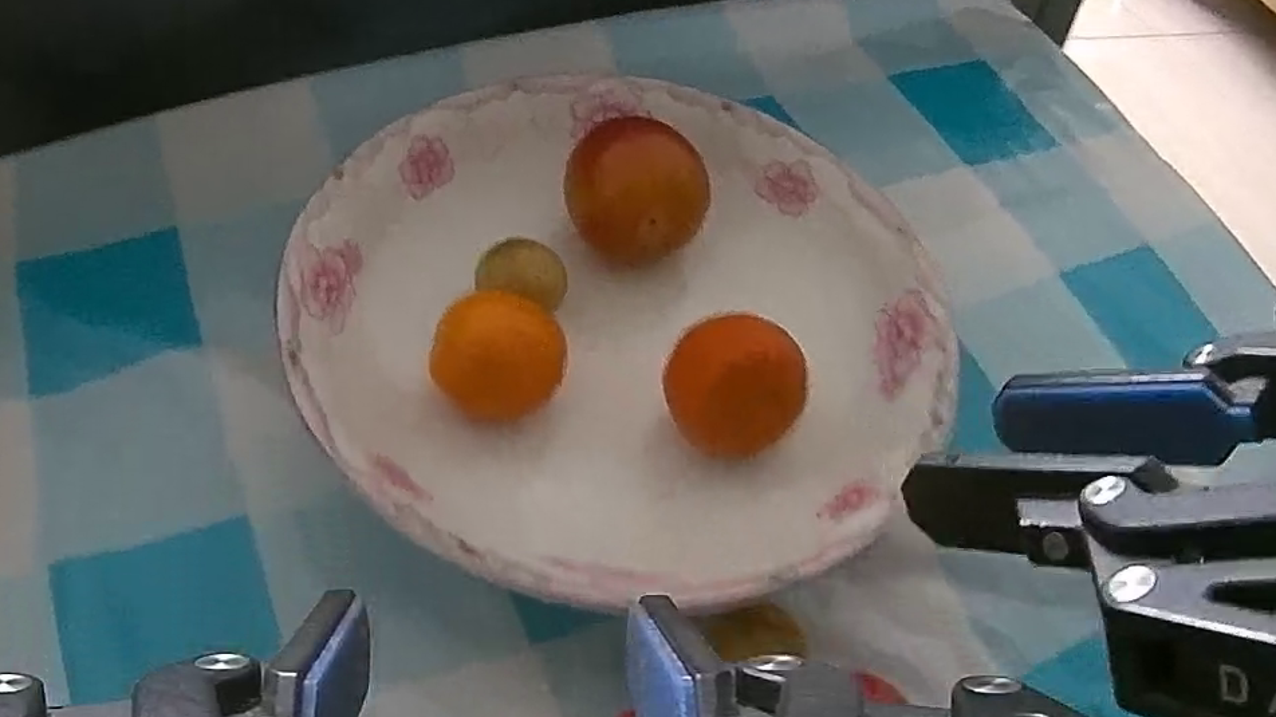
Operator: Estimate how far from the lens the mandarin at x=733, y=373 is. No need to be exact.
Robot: The camera is 9 in from the mandarin at x=733, y=373.
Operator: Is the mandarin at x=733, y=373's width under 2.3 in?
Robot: yep
